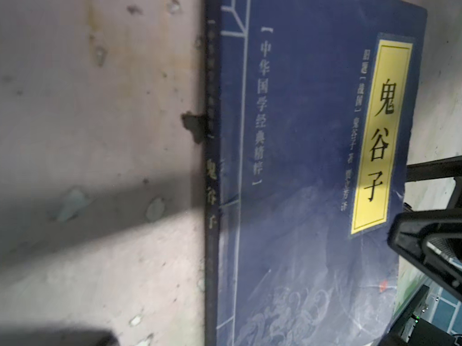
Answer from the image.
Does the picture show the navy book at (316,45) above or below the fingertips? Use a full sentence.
The navy book at (316,45) appears above the fingertips in the picture.

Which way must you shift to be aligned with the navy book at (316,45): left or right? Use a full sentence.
To grasp the navy book at (316,45), the jaws have to slide right.

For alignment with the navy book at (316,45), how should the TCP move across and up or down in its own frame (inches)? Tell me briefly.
Shift 0.9 inches to the right and 3.0 inches up.

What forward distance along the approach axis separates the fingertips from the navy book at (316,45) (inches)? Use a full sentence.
Depth-wise, along the approach, the navy book at (316,45) lies in front of the fingers by 2.0 inches.

